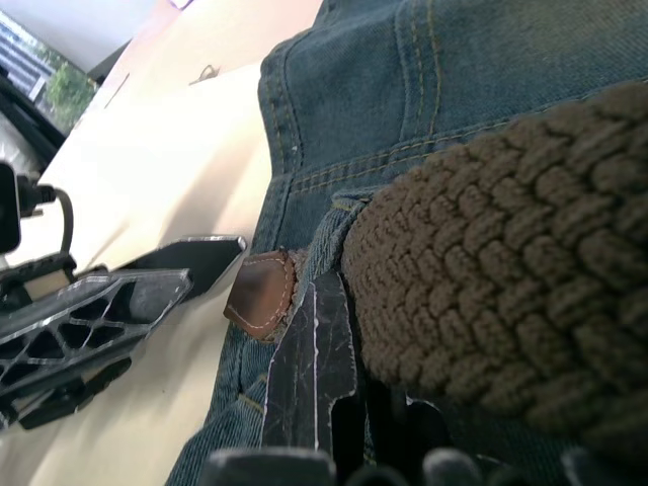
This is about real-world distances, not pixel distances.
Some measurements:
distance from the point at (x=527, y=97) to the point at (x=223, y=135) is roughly 182 mm
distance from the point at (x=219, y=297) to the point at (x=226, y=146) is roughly 107 mm
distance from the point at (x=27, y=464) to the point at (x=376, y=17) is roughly 270 mm
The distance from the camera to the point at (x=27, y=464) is 203 mm.
